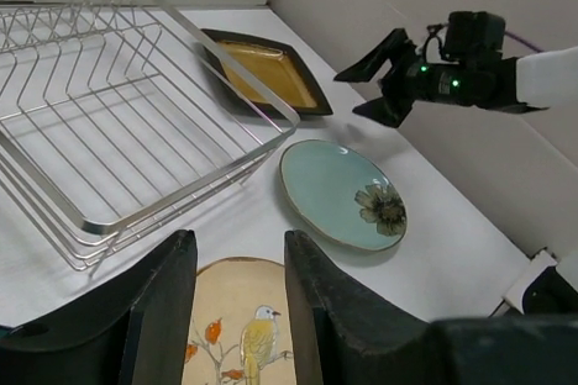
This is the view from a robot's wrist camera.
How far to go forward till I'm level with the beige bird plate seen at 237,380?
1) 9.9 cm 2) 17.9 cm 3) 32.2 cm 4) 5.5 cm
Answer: 4) 5.5 cm
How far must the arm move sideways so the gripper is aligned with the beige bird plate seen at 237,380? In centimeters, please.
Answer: Left 1.1 cm.
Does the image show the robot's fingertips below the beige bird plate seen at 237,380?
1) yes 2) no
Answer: 2) no
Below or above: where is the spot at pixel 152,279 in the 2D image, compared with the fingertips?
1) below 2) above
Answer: 1) below
